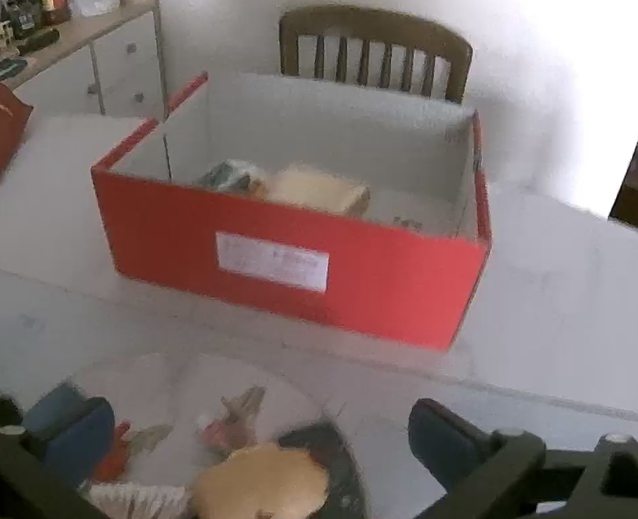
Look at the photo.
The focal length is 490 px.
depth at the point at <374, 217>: 0.487 m.
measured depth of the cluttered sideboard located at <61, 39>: 0.892 m.
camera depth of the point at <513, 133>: 1.199 m.
